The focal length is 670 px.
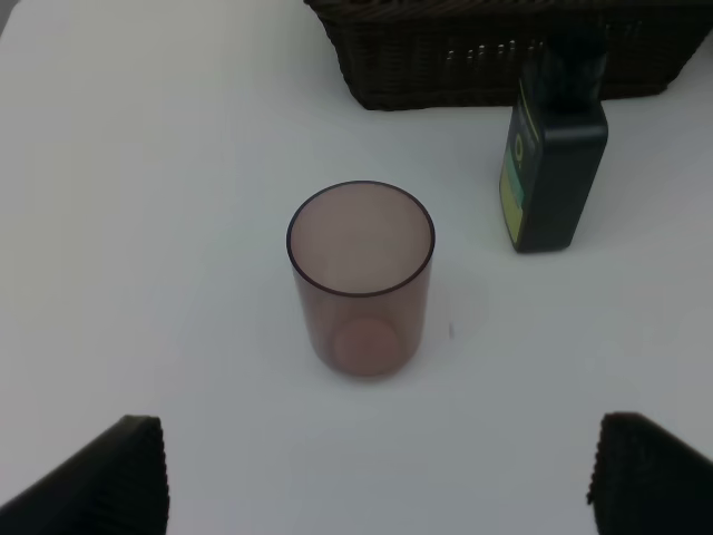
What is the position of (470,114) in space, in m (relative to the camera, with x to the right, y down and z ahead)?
(0.078, -0.116, 0.497)

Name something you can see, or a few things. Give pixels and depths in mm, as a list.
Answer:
- green bottle [553,166]: 353 mm
- mauve cup [363,279]: 380 mm

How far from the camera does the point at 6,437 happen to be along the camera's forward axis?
13.90 inches

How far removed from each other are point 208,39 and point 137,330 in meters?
0.273

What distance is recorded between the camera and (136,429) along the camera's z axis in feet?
0.364

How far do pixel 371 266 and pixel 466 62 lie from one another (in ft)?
0.578

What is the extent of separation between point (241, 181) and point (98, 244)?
10.0cm

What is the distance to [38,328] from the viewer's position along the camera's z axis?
39.2 centimetres

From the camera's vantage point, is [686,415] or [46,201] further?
[46,201]

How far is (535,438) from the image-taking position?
1.147 ft

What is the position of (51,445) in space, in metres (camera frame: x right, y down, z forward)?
(-0.160, 0.089, 0.351)

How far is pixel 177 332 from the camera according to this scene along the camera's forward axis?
1.280ft

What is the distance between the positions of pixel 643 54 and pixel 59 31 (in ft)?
1.471

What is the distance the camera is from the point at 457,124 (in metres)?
0.492

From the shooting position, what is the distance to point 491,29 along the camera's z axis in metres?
0.433

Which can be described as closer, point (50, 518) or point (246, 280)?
point (50, 518)

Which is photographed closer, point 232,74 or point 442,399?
point 442,399

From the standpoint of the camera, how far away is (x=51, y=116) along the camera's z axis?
1.627ft
